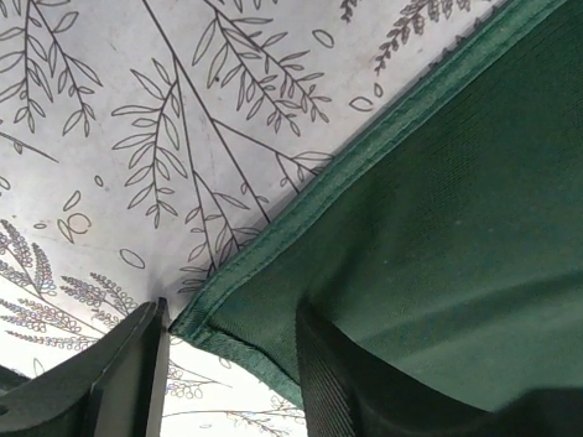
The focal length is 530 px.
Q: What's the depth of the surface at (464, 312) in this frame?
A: Close to 15.5 centimeters.
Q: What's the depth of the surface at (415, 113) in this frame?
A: Close to 11.9 centimeters.
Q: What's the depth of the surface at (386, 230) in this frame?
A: Close to 13.6 centimeters.
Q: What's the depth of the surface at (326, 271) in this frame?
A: Close to 14.2 centimeters.
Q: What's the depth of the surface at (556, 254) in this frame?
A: Close to 14.6 centimeters.
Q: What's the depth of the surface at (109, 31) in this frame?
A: Close to 10.3 centimeters.
